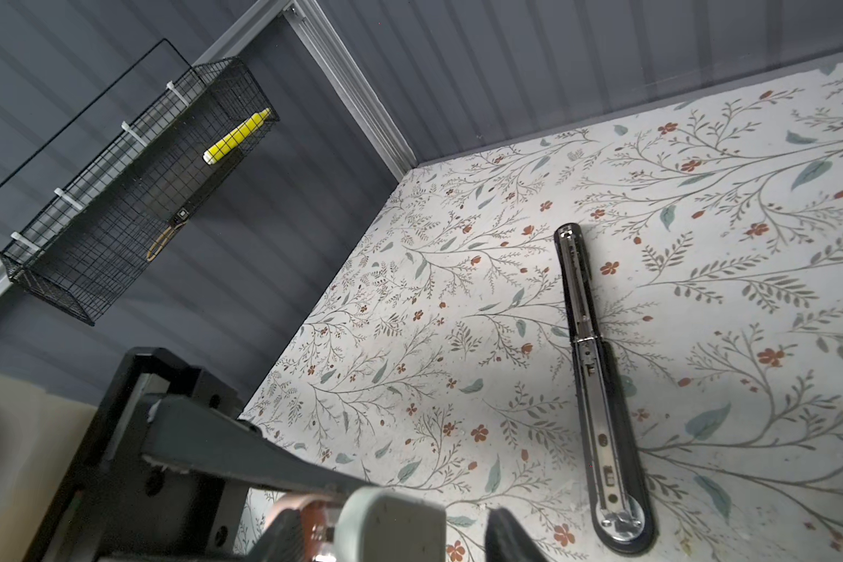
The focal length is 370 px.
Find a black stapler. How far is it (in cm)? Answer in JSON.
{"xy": [598, 385], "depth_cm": 28.3}
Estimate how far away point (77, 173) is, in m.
0.52
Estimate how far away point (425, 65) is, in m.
0.65
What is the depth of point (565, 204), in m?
0.46
